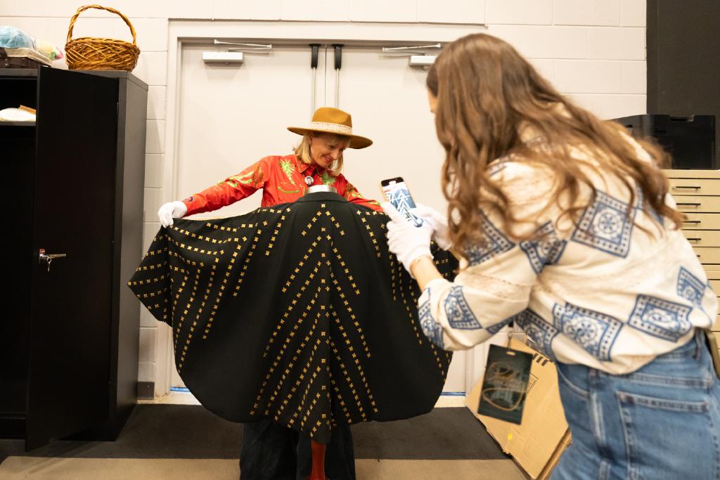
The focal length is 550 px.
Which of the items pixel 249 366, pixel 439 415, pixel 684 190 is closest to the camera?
pixel 249 366

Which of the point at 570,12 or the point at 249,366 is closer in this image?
the point at 249,366

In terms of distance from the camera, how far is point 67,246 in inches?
87.2

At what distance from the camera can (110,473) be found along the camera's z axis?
2.12 metres

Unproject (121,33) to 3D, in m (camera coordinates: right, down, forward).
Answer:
(-1.20, -1.04, 2.79)

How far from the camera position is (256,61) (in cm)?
291

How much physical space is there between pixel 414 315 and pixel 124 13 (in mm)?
2191

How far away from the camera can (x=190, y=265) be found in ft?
5.69

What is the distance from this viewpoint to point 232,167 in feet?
9.61

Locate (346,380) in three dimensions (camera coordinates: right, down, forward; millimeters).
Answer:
(-42, 430, 1695)

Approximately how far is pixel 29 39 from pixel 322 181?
140 cm

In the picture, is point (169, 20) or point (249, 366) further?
point (169, 20)

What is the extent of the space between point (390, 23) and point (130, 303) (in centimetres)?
191

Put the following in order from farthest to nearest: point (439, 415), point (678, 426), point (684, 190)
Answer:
point (439, 415) → point (684, 190) → point (678, 426)

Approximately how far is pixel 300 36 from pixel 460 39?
2.13 metres

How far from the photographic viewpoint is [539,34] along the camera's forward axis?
2.86 m

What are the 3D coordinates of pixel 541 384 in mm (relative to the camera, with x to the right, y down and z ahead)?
(747, 592, 2279)

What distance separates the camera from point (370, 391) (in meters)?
1.72

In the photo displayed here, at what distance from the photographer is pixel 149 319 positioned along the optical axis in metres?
2.84

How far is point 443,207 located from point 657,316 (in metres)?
2.25

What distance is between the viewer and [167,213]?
5.79ft

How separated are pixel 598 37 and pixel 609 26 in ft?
0.28

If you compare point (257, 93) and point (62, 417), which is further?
point (257, 93)
